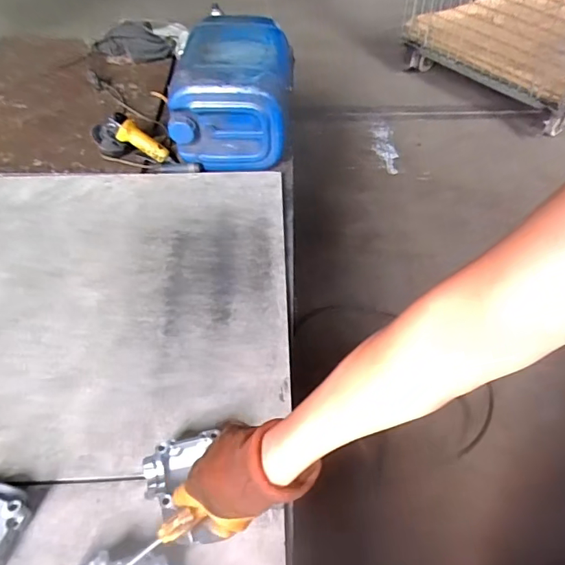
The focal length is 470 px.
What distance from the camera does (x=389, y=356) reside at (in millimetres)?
366

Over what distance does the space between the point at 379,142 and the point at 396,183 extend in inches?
12.70

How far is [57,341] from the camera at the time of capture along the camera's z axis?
910 millimetres

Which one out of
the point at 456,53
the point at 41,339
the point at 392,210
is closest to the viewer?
the point at 41,339

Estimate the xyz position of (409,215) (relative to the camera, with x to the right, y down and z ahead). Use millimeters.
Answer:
(521, -273, 1930)

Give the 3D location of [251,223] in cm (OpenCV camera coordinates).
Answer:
(-7.1, -13.8, 114.2)

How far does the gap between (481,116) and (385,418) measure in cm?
252.5

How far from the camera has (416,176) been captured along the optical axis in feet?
6.882

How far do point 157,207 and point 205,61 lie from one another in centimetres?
37.7

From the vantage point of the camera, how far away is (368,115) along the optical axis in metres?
2.474

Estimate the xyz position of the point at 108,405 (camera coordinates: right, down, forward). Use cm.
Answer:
(-29.5, 21.1, 81.8)

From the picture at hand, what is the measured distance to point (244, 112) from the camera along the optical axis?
3.890ft

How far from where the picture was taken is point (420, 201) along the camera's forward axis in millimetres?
1977

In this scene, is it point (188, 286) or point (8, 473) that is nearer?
point (8, 473)

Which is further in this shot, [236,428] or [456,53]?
[456,53]

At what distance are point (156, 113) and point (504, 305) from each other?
1393 millimetres

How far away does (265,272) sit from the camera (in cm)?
102.9

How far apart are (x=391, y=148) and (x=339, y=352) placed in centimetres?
112.3

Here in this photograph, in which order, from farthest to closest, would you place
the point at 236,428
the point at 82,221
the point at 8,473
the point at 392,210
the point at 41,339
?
the point at 392,210, the point at 82,221, the point at 41,339, the point at 8,473, the point at 236,428

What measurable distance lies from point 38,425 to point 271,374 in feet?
1.285

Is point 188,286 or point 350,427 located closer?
point 350,427

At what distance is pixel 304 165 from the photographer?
200.5cm

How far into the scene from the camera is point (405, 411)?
0.378 m
